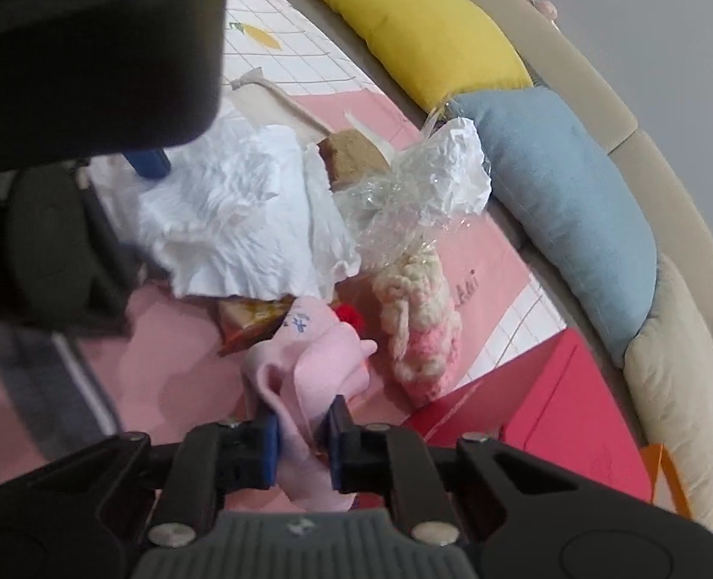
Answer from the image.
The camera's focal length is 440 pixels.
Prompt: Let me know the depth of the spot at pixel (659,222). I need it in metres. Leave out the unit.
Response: 1.035

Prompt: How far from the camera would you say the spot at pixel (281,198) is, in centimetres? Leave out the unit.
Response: 22.3

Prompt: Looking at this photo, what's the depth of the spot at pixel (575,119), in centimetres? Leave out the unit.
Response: 74.4

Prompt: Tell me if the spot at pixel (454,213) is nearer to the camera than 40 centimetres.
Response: yes

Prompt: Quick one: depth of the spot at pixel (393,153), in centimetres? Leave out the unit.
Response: 26.4

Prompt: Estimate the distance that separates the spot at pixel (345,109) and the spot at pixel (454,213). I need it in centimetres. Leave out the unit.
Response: 28.6

